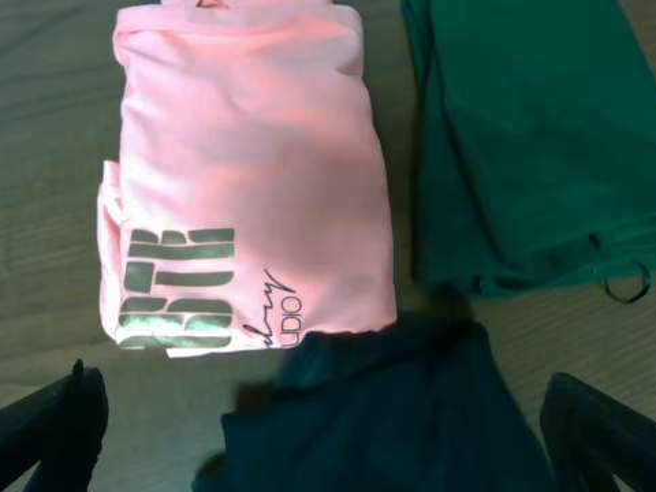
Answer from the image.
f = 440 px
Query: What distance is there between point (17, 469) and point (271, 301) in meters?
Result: 0.189 metres
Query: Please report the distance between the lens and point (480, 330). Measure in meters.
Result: 0.260 metres
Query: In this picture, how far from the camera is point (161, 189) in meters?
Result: 0.273 metres
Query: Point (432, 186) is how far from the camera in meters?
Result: 0.278 metres
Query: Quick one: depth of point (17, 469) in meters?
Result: 0.069 metres
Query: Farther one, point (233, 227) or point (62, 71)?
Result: point (62, 71)
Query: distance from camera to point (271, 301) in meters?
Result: 0.257 metres
